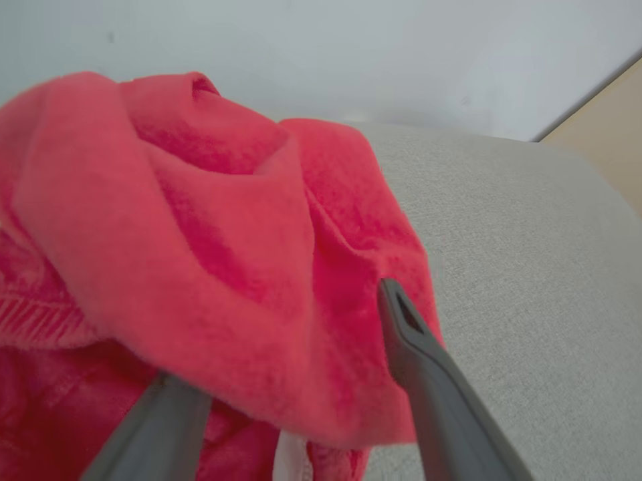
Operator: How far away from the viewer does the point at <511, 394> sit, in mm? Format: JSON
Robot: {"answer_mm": 196}
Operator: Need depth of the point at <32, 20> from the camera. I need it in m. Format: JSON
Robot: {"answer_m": 0.335}
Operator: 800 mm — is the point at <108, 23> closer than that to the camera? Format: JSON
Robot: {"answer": true}
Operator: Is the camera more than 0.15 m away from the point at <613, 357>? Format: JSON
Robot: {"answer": true}
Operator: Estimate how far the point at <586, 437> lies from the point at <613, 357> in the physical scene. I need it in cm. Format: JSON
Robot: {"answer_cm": 9.7}
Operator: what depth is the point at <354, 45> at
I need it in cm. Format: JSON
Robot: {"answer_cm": 49.6}
